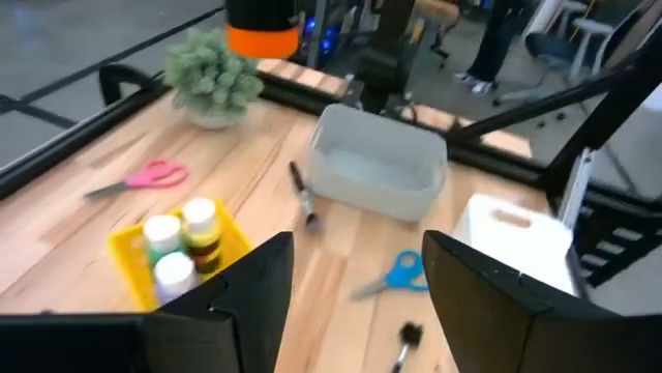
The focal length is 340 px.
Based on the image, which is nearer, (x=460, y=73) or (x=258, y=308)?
(x=258, y=308)

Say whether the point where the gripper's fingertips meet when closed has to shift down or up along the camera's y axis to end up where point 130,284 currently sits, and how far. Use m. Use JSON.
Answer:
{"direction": "down", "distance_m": 0.064}

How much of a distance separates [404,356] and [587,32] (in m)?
2.925

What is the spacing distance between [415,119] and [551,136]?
2.563 m

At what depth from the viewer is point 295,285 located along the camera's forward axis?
385 mm

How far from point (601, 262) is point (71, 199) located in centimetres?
91.6

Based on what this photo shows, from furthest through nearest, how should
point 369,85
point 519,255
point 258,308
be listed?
point 369,85, point 519,255, point 258,308

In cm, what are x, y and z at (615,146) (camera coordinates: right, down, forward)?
(234.1, -35.7, 273.9)

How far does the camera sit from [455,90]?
9.684 ft

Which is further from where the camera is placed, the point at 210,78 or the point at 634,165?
the point at 634,165

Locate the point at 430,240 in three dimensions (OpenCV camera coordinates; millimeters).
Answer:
(29, 15, 100)

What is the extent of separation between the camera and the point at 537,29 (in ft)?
9.837

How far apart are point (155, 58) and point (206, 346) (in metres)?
2.849

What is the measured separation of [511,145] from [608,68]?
24.4 centimetres

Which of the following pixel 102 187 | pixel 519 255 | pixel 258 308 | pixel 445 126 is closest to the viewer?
pixel 258 308

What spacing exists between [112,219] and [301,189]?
0.240 m

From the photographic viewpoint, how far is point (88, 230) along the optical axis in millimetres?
380

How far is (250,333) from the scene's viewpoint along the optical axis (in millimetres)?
65

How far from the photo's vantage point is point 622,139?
9.384 feet

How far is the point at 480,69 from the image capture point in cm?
291.7

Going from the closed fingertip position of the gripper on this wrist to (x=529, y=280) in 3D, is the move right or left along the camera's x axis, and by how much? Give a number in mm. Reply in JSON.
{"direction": "right", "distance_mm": 32}

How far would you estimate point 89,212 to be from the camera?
0.397m

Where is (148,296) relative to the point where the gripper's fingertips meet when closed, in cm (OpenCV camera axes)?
(-18.2, 8.0, 20.0)

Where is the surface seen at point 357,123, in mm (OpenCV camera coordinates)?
(40, -107, 547)

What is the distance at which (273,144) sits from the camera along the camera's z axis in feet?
1.850

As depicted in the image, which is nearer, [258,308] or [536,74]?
[258,308]

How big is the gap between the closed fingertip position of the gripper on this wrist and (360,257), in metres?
0.330
